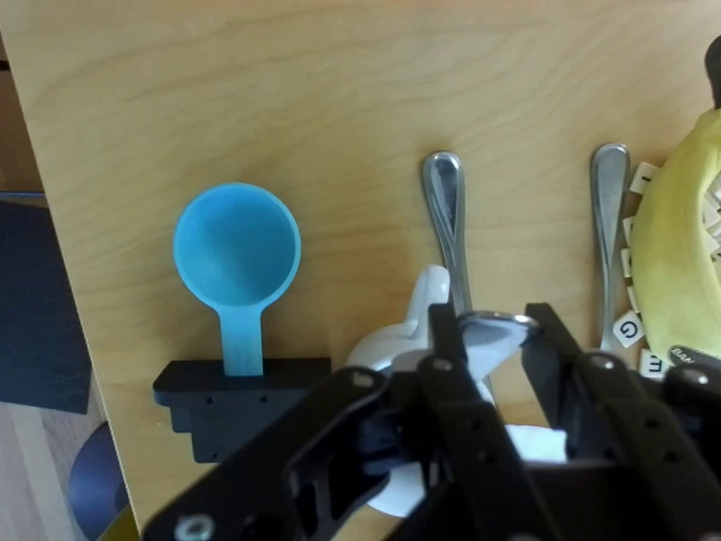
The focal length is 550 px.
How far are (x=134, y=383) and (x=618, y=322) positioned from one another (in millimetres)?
321

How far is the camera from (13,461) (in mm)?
1258

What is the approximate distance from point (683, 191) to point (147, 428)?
1.191 ft

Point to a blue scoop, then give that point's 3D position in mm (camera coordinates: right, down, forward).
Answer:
[236,243], at (-78, -17, 351)

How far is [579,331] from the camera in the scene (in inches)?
14.10

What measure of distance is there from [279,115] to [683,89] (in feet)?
0.829

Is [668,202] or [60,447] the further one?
[60,447]

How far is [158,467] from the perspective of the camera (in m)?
0.379

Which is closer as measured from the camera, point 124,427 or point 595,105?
point 595,105

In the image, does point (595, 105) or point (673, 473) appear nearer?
point (673, 473)

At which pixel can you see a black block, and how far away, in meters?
[232,421], 0.324 meters

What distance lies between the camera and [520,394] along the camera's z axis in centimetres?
36.6

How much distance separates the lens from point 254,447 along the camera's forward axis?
10.0cm

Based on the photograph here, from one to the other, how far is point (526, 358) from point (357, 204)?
204 millimetres

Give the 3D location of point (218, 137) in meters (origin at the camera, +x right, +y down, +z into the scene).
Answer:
(-0.087, -0.082, 0.347)

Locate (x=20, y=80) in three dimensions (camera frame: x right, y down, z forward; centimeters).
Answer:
(-20.3, -11.4, 34.5)

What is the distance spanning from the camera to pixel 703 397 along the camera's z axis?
0.358 feet

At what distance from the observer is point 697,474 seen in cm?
8.1

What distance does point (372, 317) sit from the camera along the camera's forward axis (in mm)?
360
